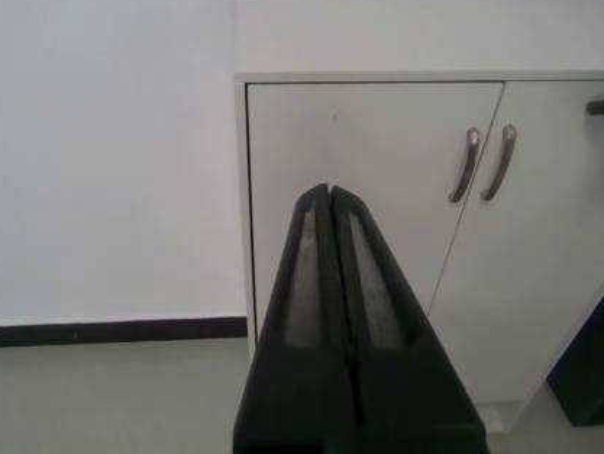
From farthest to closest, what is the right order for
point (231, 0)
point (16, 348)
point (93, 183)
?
point (16, 348)
point (93, 183)
point (231, 0)

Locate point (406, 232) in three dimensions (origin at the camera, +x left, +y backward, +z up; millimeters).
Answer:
(-136, -627, -7)

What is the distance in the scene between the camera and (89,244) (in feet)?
3.21

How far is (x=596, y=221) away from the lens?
0.66m

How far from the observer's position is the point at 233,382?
3.691ft

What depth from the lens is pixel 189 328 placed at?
3.843ft

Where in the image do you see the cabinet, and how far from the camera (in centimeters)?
[438, 28], 57.3 centimeters

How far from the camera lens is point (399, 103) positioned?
0.50m

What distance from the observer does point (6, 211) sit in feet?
2.96

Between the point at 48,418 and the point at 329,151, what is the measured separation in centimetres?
94.4

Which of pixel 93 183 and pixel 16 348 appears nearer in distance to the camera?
pixel 93 183

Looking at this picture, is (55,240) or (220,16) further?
(55,240)

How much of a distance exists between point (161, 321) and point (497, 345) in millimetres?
745

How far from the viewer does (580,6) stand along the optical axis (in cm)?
68.1

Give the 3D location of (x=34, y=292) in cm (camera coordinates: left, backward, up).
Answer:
(59.8, -105.0, -14.5)

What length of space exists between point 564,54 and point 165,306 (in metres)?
0.94

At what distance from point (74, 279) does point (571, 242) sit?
95.6cm

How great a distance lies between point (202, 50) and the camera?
74.3cm
